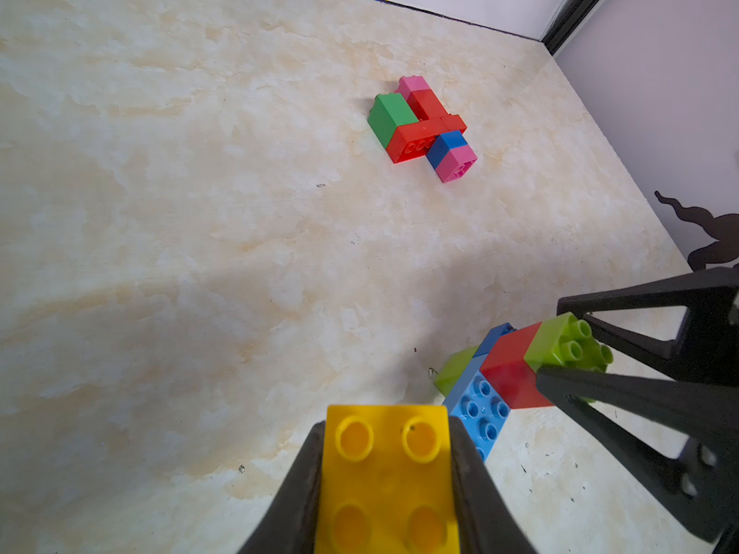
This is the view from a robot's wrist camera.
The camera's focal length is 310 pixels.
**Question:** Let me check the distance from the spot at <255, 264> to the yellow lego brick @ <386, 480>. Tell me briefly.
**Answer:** Around 189mm, point to point.

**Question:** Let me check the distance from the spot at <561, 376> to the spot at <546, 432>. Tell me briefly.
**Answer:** Around 161mm, point to point.

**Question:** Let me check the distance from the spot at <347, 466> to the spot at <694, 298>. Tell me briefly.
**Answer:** Around 190mm, point to point.

